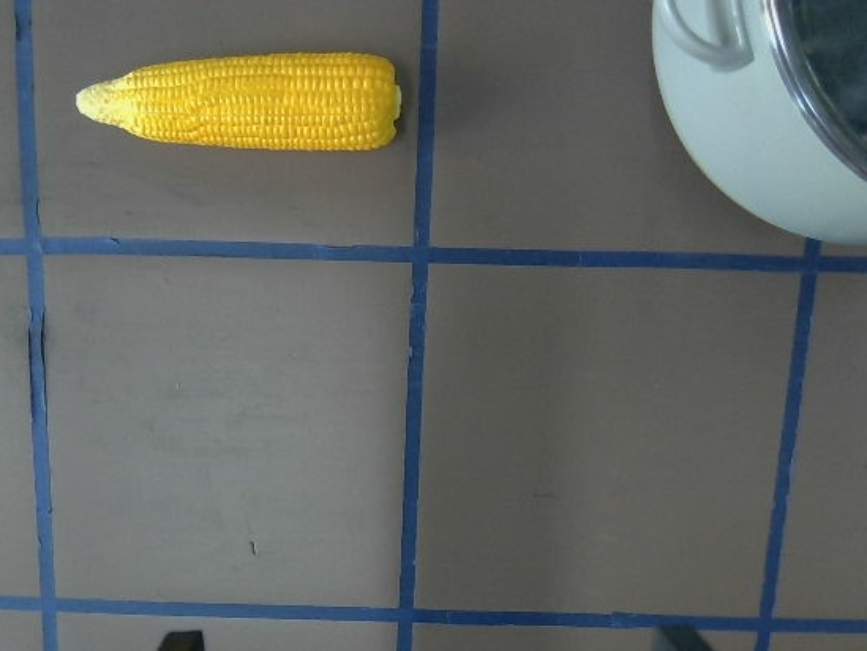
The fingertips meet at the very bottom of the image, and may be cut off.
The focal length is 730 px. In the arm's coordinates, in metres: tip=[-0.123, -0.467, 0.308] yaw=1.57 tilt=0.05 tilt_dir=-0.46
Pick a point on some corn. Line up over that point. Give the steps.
Corn: pixel (283, 101)
Spot straight below the gripper: (395, 400)
Offset right in the image: about -0.060 m
Offset up in the image: about 0.172 m
Image right, in the arm's axes = (cos(yaw), sin(yaw)) = (cos(1.57), sin(1.57)) = (0.001, 1.000)
Image up, in the arm's axes = (-sin(yaw), cos(yaw)) = (-1.000, 0.001)
Move = offset right * image right + offset up * image up = -0.060 * (0.001, 1.000) + 0.172 * (-1.000, 0.001) = (-0.172, -0.060) m
Target = tip + move = (-0.123, -0.467) + (-0.172, -0.060) = (-0.295, -0.527) m
Length of the move = sqrt((-0.172)^2 + (-0.060)^2) = 0.182 m
Lined up before moving (within 0.02 m)? 0.182 >= 0.02, so no
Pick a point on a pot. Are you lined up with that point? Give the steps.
Pot: pixel (763, 78)
Spot straight below the gripper: (395, 400)
Offset right in the image: about 0.161 m
Offset up in the image: about 0.163 m
Image right, in the arm's axes = (cos(yaw), sin(yaw)) = (cos(1.57), sin(1.57)) = (0.001, 1.000)
Image up, in the arm's axes = (-sin(yaw), cos(yaw)) = (-1.000, 0.001)
Move = offset right * image right + offset up * image up = 0.161 * (0.001, 1.000) + 0.163 * (-1.000, 0.001) = (-0.163, 0.161) m
Target = tip + move = (-0.123, -0.467) + (-0.163, 0.161) = (-0.286, -0.306) m
Length of the move = sqrt((-0.163)^2 + 0.161^2) = 0.229 m
Lined up (within 0.02 m)? 0.229 >= 0.02, so no
